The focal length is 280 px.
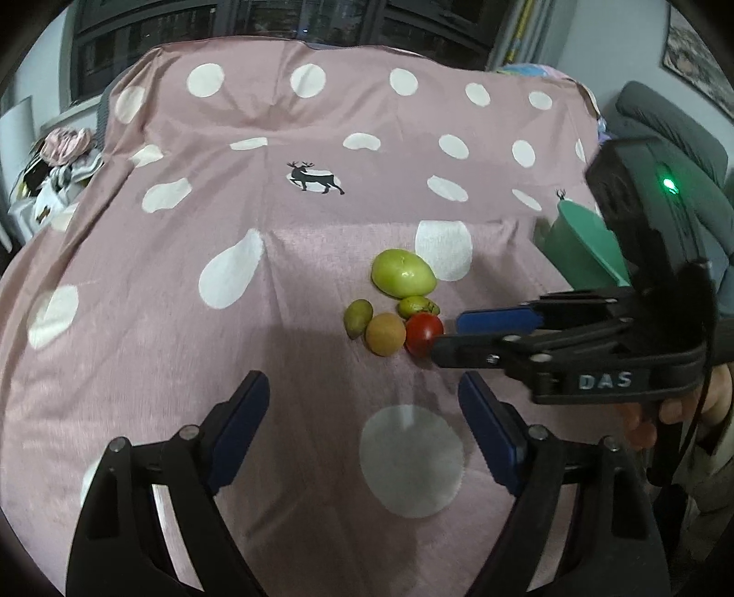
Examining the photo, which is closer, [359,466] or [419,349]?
[359,466]

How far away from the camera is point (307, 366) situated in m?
0.15

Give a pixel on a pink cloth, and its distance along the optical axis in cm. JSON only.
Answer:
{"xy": [184, 321], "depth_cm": 16.4}

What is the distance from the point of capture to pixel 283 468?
0.384 ft

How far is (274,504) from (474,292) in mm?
227

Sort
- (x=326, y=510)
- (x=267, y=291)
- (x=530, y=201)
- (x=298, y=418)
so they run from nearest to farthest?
(x=326, y=510) < (x=298, y=418) < (x=267, y=291) < (x=530, y=201)

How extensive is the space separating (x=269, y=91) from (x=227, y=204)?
0.29 metres

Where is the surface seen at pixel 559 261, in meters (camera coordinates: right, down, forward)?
(0.219, -0.043, 0.265)

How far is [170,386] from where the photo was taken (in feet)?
0.44

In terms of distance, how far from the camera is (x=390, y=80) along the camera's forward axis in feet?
1.45

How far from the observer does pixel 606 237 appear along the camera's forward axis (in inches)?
12.49

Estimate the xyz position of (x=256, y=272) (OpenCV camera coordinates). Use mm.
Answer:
(-73, -18, 174)

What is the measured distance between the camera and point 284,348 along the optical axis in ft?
0.48

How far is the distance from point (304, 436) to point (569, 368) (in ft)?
0.40

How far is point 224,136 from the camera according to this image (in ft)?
1.23

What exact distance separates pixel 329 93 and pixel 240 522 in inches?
22.92

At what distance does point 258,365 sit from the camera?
138 millimetres

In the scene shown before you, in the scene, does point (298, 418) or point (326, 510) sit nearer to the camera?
point (326, 510)
